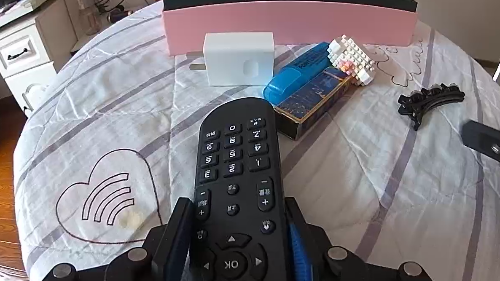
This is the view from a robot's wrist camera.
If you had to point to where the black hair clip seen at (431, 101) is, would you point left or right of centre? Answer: right
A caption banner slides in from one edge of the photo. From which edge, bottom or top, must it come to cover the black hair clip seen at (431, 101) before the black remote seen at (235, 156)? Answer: top
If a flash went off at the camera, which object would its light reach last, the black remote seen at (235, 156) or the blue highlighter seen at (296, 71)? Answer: the blue highlighter
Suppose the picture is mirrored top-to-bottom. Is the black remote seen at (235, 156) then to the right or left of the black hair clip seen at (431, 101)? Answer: left
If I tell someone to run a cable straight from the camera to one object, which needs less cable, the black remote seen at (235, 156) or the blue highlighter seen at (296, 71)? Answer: the black remote
